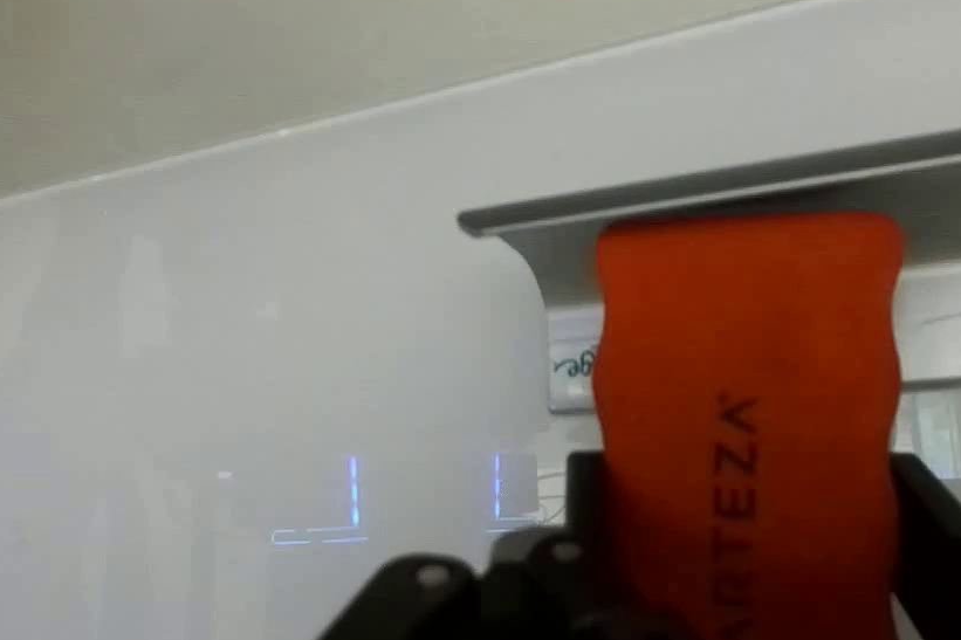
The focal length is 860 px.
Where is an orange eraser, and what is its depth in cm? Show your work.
Pixel: (748, 379)
Edge pixels: (604, 452), (887, 452)
Apparent span = 887 − 604 = 283 px
Actual span ≈ 4.9 cm
Depth = focal length × actual span ÷ apparent span = 860 × 4.9 ÷ 283 = 14.9 cm
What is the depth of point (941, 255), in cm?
17.8
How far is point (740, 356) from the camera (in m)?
0.150
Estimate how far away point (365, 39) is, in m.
0.246
